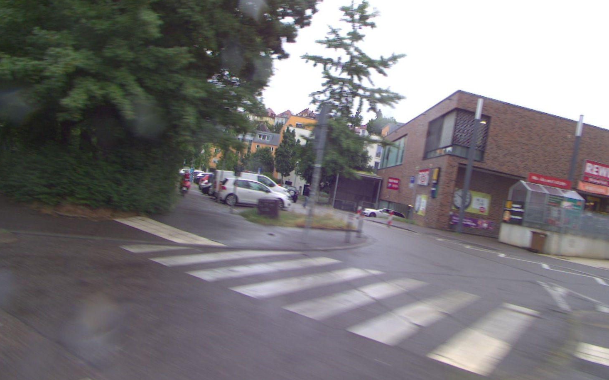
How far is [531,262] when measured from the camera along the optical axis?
13.9 meters

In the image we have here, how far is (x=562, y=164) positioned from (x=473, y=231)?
7876mm

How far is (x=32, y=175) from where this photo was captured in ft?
33.5

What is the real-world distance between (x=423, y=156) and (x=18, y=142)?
86.4ft

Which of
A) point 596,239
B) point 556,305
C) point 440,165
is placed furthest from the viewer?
point 440,165

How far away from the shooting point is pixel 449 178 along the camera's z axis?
87.0 feet

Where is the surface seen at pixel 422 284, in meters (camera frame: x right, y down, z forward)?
(2.32, 1.80, 7.83)

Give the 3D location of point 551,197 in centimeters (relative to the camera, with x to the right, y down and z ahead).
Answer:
(1384, 41, 2174)

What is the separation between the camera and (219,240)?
31.6ft

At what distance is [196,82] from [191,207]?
21.4 feet

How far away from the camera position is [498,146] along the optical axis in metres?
27.0

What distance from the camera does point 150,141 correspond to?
437 inches

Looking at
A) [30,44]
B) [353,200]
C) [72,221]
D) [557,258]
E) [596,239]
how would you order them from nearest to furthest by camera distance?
[30,44] → [72,221] → [557,258] → [596,239] → [353,200]

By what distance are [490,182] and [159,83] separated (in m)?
25.8

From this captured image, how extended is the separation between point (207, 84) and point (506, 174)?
2359cm

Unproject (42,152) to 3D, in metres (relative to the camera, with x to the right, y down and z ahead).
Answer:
(-6.02, -0.84, 10.14)

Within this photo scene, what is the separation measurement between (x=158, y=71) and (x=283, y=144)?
61.8 meters

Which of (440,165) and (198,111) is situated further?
(440,165)

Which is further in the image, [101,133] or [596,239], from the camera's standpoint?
[596,239]

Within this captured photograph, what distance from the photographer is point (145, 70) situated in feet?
31.7

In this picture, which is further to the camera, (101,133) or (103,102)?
(101,133)

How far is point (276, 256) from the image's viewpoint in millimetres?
8908

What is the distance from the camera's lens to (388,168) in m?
47.3
